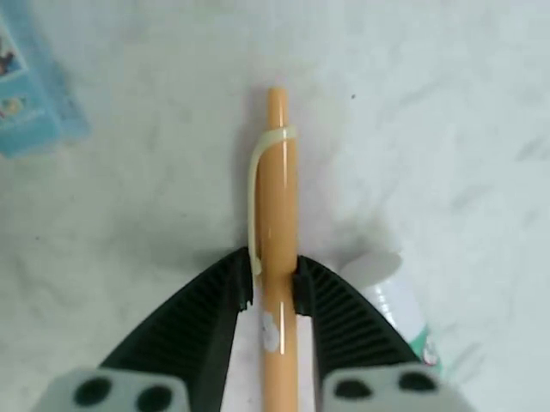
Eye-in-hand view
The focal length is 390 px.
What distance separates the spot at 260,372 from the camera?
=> Around 14.1 centimeters
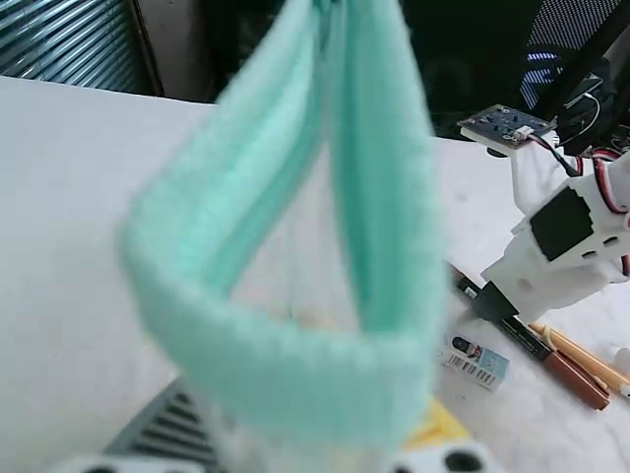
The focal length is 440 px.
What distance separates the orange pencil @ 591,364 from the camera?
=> Around 29.1 centimeters
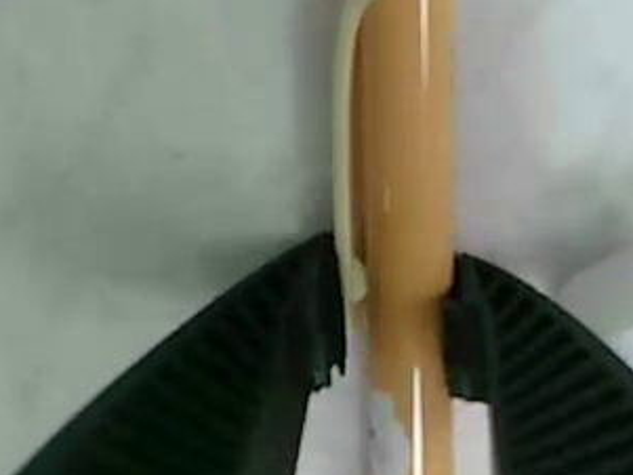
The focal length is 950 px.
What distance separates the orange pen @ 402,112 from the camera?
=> Around 12.0 centimeters
